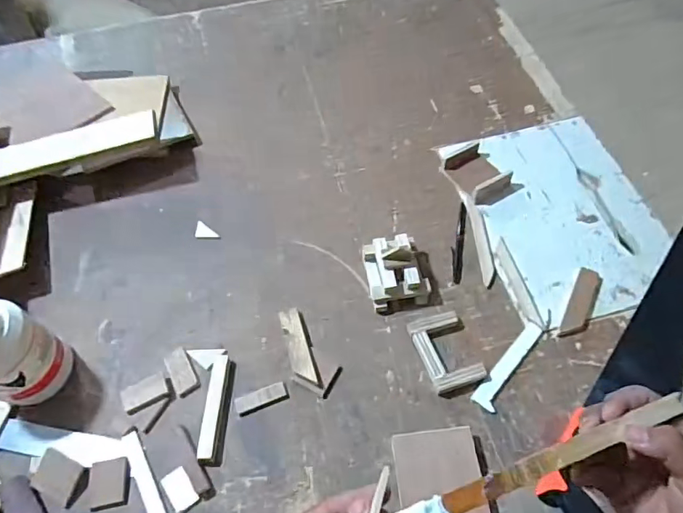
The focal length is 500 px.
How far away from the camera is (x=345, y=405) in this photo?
644 millimetres

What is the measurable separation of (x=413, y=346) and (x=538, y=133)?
0.457 m

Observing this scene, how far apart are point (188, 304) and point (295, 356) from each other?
0.187 metres

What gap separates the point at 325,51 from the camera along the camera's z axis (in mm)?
1020

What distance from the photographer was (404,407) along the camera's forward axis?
0.637 m

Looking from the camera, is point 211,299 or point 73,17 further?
point 73,17

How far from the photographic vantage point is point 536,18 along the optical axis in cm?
121.5

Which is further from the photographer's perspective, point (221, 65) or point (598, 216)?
point (221, 65)

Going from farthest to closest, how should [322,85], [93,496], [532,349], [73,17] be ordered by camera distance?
[73,17] > [322,85] > [532,349] > [93,496]

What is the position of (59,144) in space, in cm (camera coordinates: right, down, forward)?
(-47.0, -18.6, 83.1)

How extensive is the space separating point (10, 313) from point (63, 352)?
4.14 inches

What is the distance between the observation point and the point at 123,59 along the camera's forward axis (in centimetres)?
102.4

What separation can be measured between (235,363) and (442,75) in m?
0.665

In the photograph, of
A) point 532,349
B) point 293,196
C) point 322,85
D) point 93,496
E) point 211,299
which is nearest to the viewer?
point 93,496

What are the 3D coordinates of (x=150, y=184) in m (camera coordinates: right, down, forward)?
(-0.334, -0.126, 0.871)

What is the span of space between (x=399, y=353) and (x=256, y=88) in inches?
23.84

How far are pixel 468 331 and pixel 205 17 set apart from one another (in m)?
0.896

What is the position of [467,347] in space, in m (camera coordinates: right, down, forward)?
(0.170, 0.123, 0.670)

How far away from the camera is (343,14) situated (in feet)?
3.512

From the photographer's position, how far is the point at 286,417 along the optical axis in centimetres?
63.7

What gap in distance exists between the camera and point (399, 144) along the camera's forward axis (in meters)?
0.878

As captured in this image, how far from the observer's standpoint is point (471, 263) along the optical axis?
0.741m

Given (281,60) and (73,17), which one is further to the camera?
(73,17)
